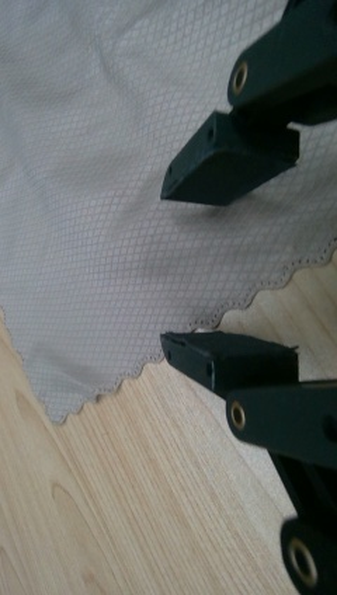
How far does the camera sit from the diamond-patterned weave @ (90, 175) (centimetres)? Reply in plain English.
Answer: Its depth is about 13.6 centimetres.
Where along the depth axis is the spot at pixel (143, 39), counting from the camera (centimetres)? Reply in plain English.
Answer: About 12.0 centimetres from the camera.
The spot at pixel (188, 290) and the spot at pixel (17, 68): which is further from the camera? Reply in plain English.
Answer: The spot at pixel (17, 68) is deeper.
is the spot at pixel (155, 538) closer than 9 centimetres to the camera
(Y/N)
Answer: N
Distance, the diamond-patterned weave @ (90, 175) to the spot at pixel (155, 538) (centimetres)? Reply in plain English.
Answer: The distance is about 15.7 centimetres.
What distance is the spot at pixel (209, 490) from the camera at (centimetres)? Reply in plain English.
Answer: 11.1 centimetres.
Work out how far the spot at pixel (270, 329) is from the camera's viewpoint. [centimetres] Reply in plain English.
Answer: 10.0 centimetres, roughly.
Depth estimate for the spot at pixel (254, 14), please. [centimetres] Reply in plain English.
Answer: Around 9.9 centimetres.
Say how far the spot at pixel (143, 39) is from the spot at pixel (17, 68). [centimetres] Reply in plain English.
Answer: The distance is about 8.3 centimetres.
